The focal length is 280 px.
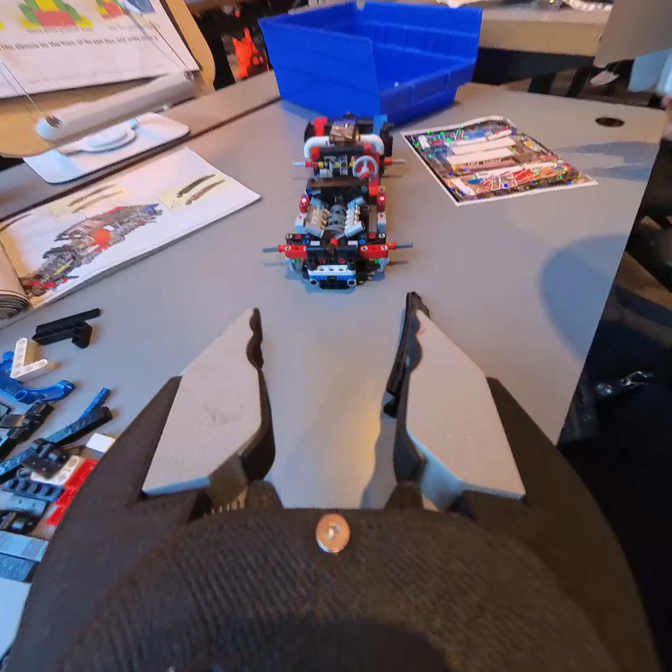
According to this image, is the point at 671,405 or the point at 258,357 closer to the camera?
the point at 258,357

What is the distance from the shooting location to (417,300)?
0.711ft

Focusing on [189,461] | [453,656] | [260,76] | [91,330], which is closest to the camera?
[453,656]

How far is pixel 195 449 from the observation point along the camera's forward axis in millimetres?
68

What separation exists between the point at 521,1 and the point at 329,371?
77.1 cm

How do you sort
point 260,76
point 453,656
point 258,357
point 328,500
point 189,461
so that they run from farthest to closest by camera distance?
1. point 260,76
2. point 328,500
3. point 258,357
4. point 189,461
5. point 453,656

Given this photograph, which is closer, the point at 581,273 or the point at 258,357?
the point at 258,357

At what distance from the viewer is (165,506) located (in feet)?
0.187

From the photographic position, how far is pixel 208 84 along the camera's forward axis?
1.441ft

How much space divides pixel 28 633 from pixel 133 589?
0.053 ft

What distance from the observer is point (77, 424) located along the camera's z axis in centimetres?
17.8

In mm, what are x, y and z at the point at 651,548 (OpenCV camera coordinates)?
(143, 97, 128)

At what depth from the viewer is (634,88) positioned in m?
0.305

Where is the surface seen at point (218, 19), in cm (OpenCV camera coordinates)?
(-63.8, -171.2, 152.7)

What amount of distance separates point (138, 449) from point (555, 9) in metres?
0.779

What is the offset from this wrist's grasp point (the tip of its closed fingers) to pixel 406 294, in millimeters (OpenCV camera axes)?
(59, -20, 84)

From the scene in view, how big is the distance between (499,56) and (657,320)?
0.524 meters

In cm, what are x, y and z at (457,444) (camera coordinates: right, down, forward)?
(3.0, 2.7, 6.9)

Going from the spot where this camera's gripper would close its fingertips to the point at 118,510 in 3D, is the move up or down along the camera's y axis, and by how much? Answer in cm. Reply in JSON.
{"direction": "down", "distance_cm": 5.0}

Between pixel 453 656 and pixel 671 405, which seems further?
pixel 671 405

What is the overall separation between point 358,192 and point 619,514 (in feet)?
0.875

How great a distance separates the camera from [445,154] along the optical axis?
1.219 ft

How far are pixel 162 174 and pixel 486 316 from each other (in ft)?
1.440

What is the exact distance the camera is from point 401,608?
0.137 ft

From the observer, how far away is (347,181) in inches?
9.69

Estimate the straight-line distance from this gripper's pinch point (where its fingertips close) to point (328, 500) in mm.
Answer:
104

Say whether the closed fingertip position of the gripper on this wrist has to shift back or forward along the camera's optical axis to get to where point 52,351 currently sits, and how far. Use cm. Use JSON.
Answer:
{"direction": "forward", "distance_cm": 7.2}
